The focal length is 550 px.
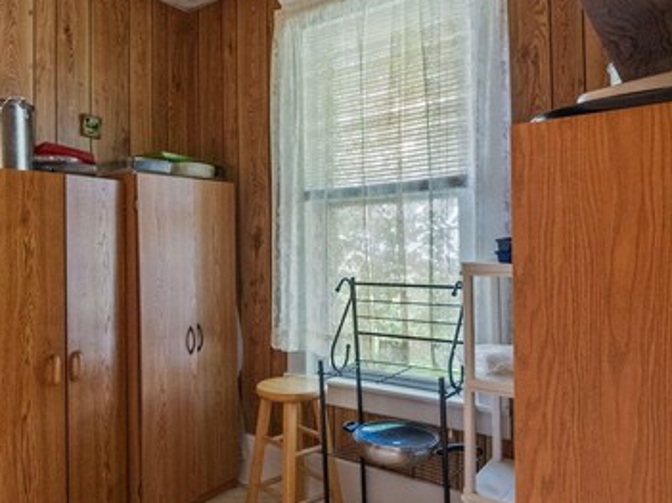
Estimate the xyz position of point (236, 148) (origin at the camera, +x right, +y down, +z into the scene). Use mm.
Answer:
(-561, -570, 2989)

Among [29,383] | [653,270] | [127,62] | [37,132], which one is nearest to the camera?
[653,270]

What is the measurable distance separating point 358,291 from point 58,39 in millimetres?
1868

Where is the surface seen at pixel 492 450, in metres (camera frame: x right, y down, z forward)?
(0.58, 0.76, 2.18)

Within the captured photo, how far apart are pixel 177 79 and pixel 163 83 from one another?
0.10 m

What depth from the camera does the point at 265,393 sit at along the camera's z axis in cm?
237

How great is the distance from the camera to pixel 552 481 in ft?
3.01

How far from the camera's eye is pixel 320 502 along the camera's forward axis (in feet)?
8.67

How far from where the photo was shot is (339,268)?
265 cm

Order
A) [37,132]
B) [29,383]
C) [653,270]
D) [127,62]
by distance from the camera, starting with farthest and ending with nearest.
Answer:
[127,62] > [37,132] > [29,383] > [653,270]

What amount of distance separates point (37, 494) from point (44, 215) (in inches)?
42.3

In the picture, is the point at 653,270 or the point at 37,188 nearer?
the point at 653,270

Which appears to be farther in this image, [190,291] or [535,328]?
[190,291]

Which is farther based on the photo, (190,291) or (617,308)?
(190,291)

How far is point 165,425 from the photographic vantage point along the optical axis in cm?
242

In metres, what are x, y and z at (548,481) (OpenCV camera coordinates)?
(0.33, 0.36, 0.92)

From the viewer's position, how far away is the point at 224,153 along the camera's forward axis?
303 centimetres

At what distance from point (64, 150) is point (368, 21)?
1463 millimetres

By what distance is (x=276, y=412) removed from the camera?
112 inches

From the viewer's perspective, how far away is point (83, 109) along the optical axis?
8.50ft

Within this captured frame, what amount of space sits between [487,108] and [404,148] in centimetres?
37

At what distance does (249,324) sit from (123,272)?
83cm

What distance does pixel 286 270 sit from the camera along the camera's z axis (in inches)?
108
